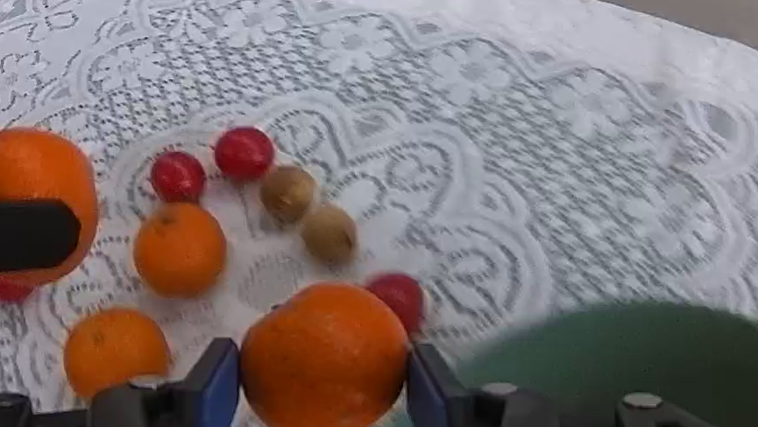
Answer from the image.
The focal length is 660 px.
> Suppose we store range-from-camera for the brown fruit at (287, 191) and the orange at (322, 361). Which gets the minimum of the two ranges, the brown fruit at (287, 191) or the orange at (322, 361)?
The orange.
> Dragging the green bowl at (716, 365) to the left in the image: toward the centre or away from the centre?
Toward the centre.
> Which half of the photo should I crop off to keep the part of the green bowl at (716, 365), right or left?
Left.
> At a constant speed, which of the orange at (322, 361) or the brown fruit at (287, 191) would the camera reach later if heading straight for it?
The brown fruit.
